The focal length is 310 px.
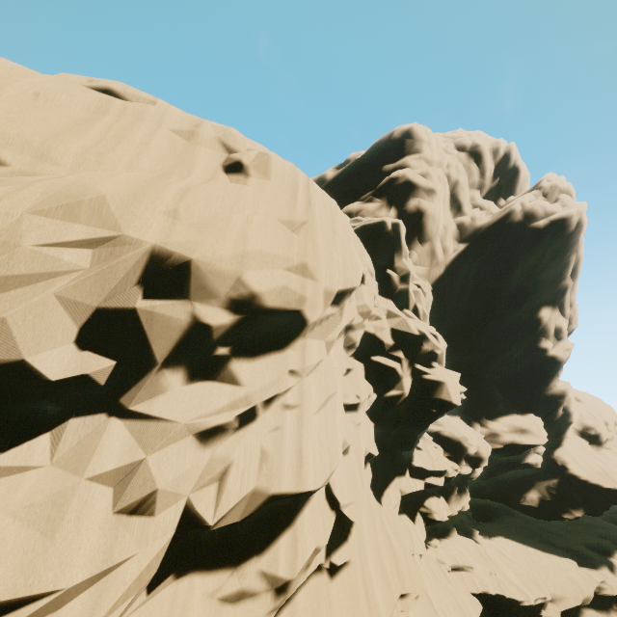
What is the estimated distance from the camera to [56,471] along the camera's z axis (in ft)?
14.7

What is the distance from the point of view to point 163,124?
8.83 m

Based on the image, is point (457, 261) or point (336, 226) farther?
point (457, 261)

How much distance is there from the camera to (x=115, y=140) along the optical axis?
7.47m

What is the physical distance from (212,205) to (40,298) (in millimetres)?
3651

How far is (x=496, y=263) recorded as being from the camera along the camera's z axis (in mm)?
26641

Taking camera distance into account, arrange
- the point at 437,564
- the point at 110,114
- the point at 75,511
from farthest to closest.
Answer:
the point at 437,564, the point at 110,114, the point at 75,511

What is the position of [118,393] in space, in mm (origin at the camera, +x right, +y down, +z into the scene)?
(-3180, 1425, 5152)

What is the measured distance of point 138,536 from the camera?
4.61m

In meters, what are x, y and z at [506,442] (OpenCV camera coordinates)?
(16.70, 11.33, 26.00)

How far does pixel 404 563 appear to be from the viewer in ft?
36.6

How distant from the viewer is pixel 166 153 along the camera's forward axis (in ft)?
26.3

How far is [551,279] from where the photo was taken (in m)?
29.0

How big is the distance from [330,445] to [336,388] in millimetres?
1827

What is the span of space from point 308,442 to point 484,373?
2852 centimetres

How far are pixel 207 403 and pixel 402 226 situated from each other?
1383 cm

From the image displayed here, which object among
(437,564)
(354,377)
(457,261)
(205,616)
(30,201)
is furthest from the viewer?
(457,261)

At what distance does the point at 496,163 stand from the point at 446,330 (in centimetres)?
1761

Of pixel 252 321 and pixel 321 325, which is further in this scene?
pixel 321 325

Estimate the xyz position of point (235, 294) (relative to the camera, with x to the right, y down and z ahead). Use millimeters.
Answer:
(-1398, -269, 5926)

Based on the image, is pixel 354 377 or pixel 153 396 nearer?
pixel 153 396

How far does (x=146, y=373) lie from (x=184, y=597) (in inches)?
151

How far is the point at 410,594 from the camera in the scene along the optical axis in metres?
10.7
